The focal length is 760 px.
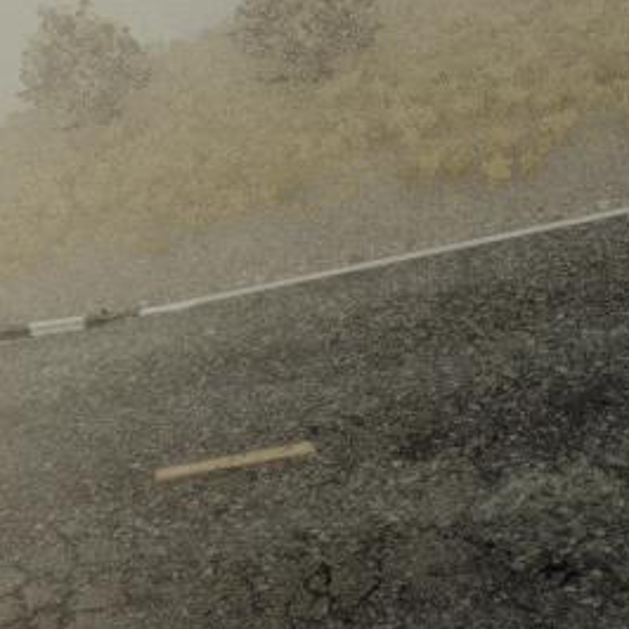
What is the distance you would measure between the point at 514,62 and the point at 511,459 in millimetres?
10438

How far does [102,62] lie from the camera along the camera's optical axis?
17.9 m

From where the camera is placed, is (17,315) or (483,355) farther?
(17,315)

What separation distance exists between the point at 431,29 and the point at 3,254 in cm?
1165

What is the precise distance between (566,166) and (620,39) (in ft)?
13.3

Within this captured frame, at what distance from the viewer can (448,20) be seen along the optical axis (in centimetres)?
1936

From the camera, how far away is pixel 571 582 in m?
9.07

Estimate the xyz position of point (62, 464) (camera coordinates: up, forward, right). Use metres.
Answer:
(-2.24, 10.74, -3.75)

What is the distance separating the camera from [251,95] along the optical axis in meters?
18.6

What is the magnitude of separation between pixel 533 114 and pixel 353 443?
29.9 ft

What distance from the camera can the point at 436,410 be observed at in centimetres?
1086

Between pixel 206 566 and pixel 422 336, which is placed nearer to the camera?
pixel 206 566

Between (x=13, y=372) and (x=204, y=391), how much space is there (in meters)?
3.57

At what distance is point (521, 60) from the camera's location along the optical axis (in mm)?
17703

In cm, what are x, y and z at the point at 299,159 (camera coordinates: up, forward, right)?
(322, 1597, -41)

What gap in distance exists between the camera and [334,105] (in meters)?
17.6

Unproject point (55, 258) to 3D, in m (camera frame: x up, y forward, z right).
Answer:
(1.15, 14.86, -5.34)

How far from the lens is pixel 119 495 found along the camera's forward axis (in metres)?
10.3

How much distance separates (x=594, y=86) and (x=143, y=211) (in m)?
9.28

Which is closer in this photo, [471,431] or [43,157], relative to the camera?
[471,431]

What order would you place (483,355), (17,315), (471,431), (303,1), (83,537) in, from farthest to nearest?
(303,1) > (17,315) > (483,355) > (471,431) > (83,537)

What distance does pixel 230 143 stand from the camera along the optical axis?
17.5m

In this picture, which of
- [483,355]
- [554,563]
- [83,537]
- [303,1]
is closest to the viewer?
[554,563]
